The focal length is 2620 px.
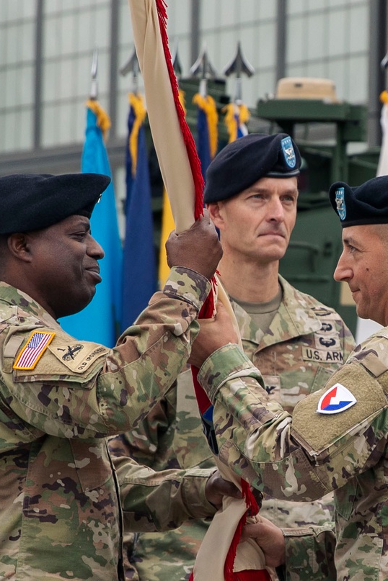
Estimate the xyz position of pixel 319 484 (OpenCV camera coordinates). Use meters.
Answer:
(0.23, 0.35, 4.75)

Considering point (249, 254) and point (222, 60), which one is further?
point (222, 60)

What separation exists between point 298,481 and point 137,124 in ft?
25.9

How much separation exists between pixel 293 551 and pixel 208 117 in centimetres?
661

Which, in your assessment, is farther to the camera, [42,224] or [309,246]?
[309,246]

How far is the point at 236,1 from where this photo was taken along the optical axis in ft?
84.0

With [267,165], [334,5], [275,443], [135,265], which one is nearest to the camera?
[275,443]

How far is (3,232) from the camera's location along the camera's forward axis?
5368mm

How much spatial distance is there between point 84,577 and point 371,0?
731 inches

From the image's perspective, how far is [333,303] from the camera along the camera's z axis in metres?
12.2

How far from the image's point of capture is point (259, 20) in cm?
2524

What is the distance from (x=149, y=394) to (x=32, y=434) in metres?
0.30

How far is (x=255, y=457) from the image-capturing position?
493 centimetres

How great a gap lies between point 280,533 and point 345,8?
60.8 feet

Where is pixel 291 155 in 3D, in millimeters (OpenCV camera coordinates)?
(252, -347, 6753)

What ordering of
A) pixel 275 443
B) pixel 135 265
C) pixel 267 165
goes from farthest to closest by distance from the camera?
pixel 135 265, pixel 267 165, pixel 275 443

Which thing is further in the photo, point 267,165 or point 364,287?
point 267,165

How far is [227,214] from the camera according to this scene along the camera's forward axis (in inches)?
266

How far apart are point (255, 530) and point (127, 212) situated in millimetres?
6816

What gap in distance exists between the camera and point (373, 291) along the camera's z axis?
5.19 m

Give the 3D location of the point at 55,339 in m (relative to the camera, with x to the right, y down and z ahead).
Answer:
(-0.27, 0.09, 5.06)

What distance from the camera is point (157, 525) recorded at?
5.88 metres

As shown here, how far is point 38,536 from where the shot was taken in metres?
5.14
